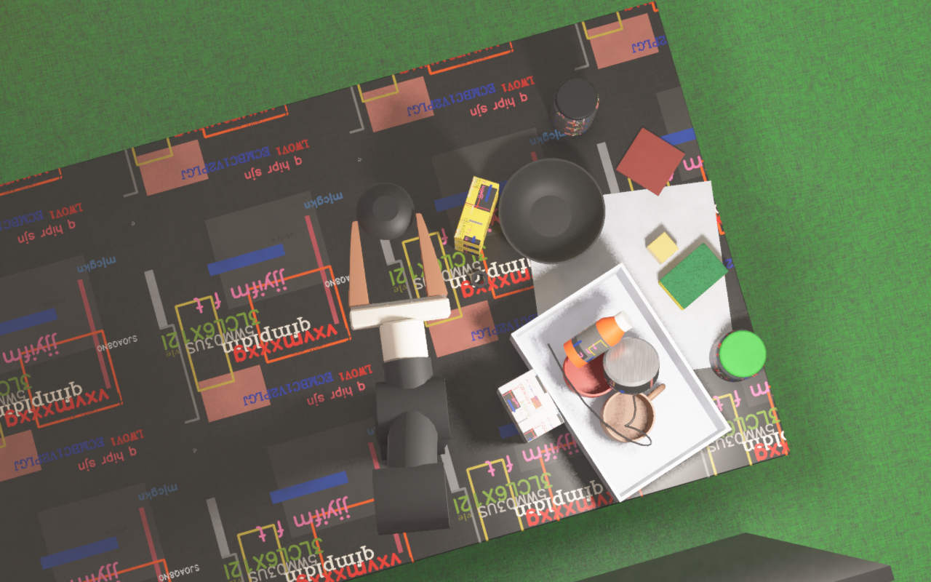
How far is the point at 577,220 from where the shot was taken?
3189mm

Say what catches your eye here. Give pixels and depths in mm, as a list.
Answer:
- mug [623,414]: 3162 mm
- tile [650,161]: 3198 mm

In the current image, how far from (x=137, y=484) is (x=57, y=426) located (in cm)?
15.5

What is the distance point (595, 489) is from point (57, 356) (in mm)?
867

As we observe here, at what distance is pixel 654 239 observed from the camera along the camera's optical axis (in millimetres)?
3193

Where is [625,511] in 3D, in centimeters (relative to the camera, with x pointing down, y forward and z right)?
(44.3, 406.4, 32.2)

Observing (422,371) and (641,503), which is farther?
(641,503)

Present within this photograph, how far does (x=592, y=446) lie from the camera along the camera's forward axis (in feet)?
10.372

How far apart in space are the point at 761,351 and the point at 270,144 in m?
0.834

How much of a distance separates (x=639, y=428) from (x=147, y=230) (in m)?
0.833

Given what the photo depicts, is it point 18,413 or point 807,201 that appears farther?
point 807,201

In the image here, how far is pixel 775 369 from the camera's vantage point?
13.413 feet

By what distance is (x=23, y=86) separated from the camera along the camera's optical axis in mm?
4141

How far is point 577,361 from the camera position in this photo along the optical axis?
3.057 meters

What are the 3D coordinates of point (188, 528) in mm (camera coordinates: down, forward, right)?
(370, 3155, -432)

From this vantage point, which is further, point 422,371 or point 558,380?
point 558,380

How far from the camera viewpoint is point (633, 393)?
305.2 centimetres

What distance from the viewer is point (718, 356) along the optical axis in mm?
3074
